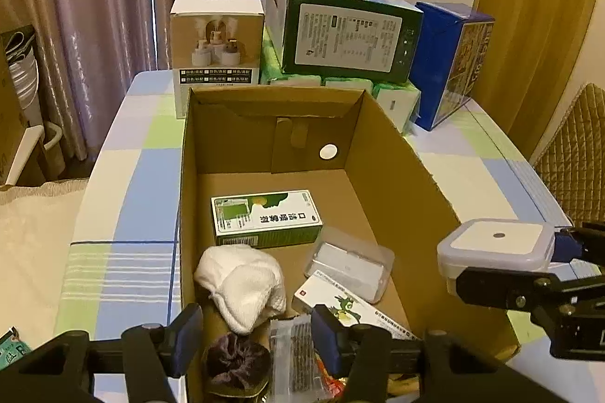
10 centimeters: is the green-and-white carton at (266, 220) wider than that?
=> no
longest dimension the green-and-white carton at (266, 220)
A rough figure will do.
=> 11 centimeters
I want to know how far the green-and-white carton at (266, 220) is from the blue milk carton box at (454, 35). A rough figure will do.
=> 44 centimeters
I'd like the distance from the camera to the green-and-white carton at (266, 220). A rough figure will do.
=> 37 centimeters
